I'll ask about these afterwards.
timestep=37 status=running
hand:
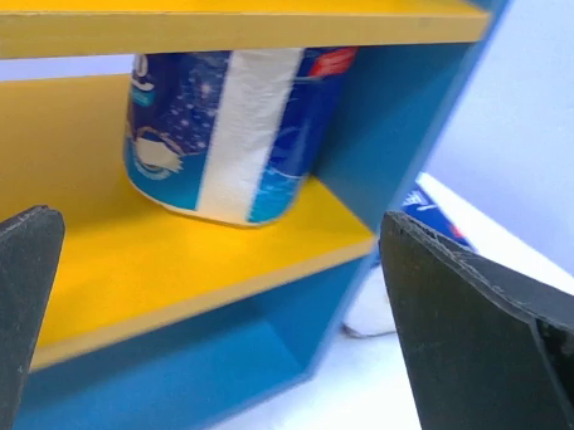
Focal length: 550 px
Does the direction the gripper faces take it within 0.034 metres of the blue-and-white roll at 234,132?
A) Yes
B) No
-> B
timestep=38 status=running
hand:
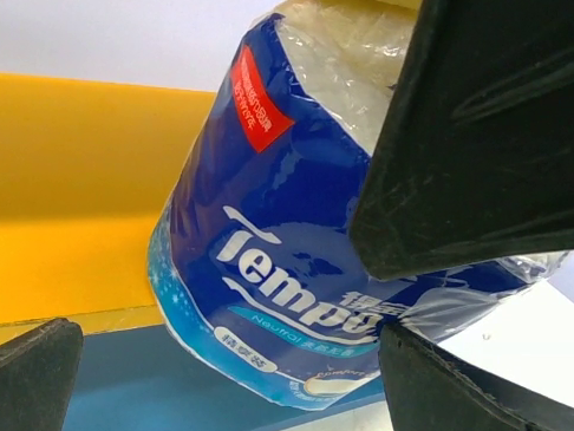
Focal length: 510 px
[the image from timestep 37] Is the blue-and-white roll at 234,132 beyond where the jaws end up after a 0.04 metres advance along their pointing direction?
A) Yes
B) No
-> A
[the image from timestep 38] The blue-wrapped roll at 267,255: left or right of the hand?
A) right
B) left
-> A
